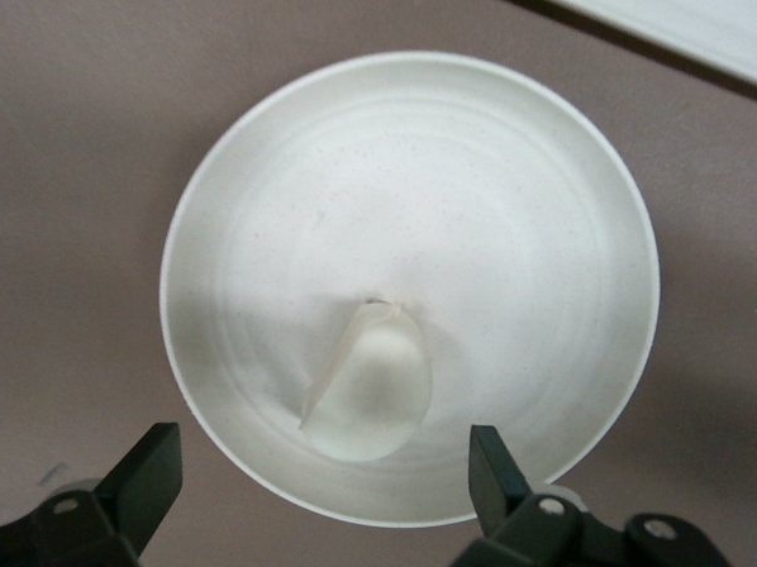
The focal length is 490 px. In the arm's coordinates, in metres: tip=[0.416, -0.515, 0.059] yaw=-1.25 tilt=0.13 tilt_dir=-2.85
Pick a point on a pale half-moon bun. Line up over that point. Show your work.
Pale half-moon bun: at (372, 389)
Going straight down, the gripper lands at: (332, 387)
Error right in the image ≈ 0.018 m
Error up in the image ≈ 0.000 m
Image right, in the arm's axes = (cos(yaw), sin(yaw)) = (cos(-1.25), sin(-1.25)) = (0.315, -0.949)
Image up, in the arm's axes = (-sin(yaw), cos(yaw)) = (0.949, 0.315)
Move = error right × image right + error up × image up = 0.018 × (0.315, -0.949) + 0.000 × (0.949, 0.315) = (0.006, -0.017) m
Target = tip + move = (0.416, -0.515) + (0.006, -0.017) = (0.422, -0.532) m
Length of the move = √(0.006² + (-0.017)²) = 0.018 m
Lined up already (within 0.02 m)? 0.018 < 0.02, so yes
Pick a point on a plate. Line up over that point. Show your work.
Plate: at (493, 213)
Going straight down, the gripper lands at: (332, 387)
Error right in the image ≈ 0.070 m
Error up in the image ≈ 0.074 m
Image right, in the arm's axes = (cos(yaw), sin(yaw)) = (cos(-1.25), sin(-1.25)) = (0.315, -0.949)
Image up, in the arm's axes = (-sin(yaw), cos(yaw)) = (0.949, 0.315)
Move = error right × image right + error up × image up = 0.070 × (0.315, -0.949) + 0.074 × (0.949, 0.315) = (0.092, -0.043) m
Target = tip + move = (0.416, -0.515) + (0.092, -0.043) = (0.508, -0.558) m
Length of the move = √(0.092² + (-0.043)²) = 0.102 m
Lined up already (within 0.02 m)? 0.102 ≥ 0.02, so no
